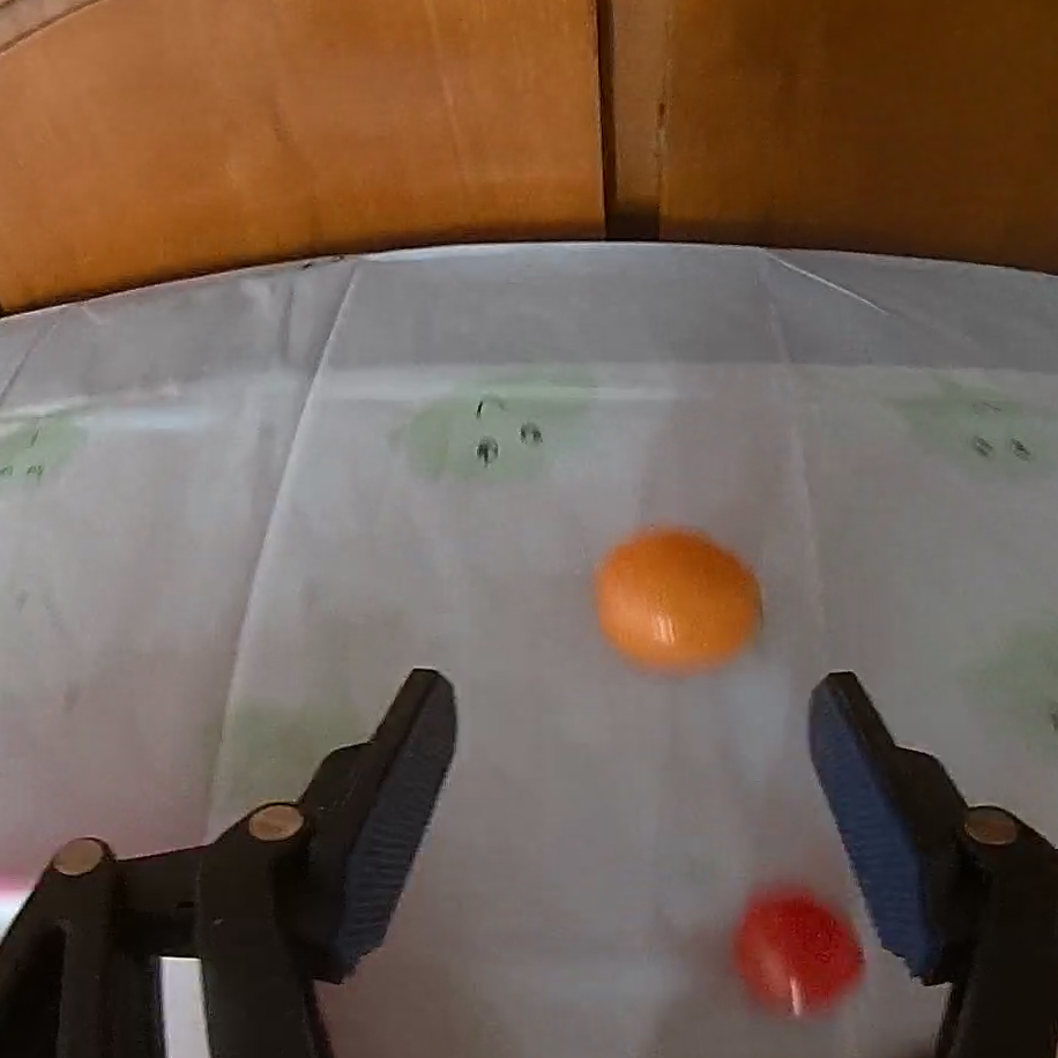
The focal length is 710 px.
5.7 centimeters of clearance, enough for the small orange fruit located at (677, 604)?
=> yes
